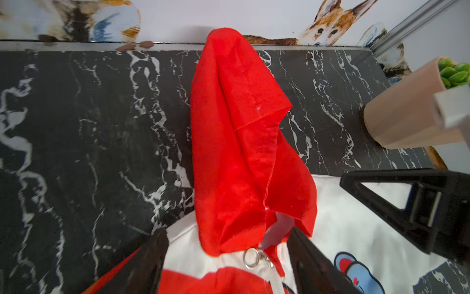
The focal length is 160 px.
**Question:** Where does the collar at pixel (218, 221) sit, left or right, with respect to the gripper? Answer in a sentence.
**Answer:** With respect to the fingers, the collar at pixel (218, 221) is located on the left.

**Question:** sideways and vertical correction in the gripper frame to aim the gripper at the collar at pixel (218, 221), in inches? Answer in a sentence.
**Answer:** The in-plane displacement from the gripper axis to the collar at pixel (218, 221) amounts to 0.5 inches left and 2.4 inches down.

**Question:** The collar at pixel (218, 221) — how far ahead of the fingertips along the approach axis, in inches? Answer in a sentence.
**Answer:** Along where the gripper points, the separation between its tips and the collar at pixel (218, 221) is 2.3 inches.

